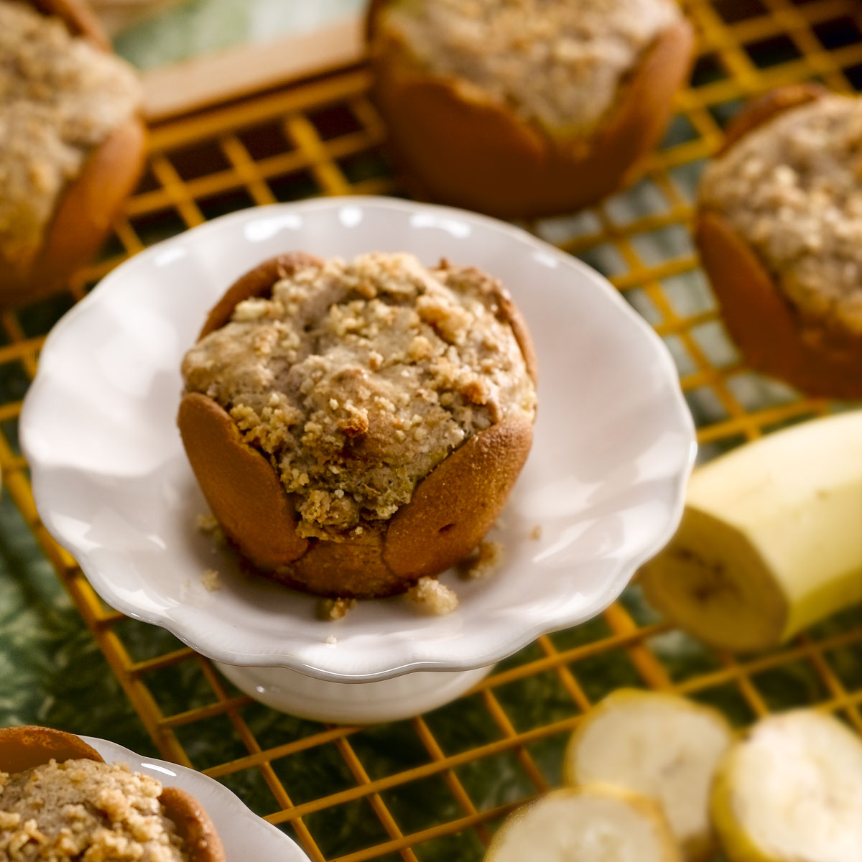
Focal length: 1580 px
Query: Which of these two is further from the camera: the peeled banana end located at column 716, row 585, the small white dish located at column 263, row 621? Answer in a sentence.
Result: The peeled banana end, it's more distant.
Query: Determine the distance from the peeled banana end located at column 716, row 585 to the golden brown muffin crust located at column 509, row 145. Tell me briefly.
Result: Somewhere around 113 millimeters.
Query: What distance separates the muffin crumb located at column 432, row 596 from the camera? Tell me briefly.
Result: Maybe 302 millimeters.
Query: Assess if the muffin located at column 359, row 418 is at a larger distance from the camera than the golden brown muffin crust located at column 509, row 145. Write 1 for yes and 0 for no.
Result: 0
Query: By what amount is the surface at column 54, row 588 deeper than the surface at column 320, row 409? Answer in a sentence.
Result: The surface at column 54, row 588 is 55 millimeters farther back.
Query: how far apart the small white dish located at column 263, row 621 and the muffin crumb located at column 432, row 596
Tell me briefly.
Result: Approximately 32 millimeters.
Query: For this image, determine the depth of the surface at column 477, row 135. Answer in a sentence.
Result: I'd say 372 millimeters.
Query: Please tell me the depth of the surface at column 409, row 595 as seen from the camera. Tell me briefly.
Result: 305 millimeters from the camera.
